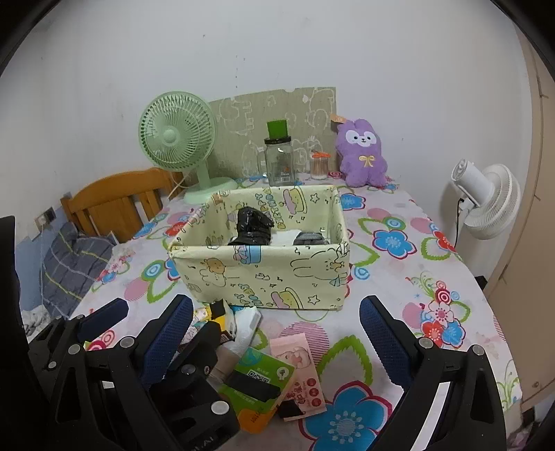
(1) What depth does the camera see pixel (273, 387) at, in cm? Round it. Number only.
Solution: 14
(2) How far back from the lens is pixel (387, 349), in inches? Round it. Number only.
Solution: 3
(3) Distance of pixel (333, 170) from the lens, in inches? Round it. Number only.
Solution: 26
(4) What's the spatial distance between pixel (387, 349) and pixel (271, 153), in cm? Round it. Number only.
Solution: 53
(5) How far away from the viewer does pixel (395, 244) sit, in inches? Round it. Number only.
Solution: 13
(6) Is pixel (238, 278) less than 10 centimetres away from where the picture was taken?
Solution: no
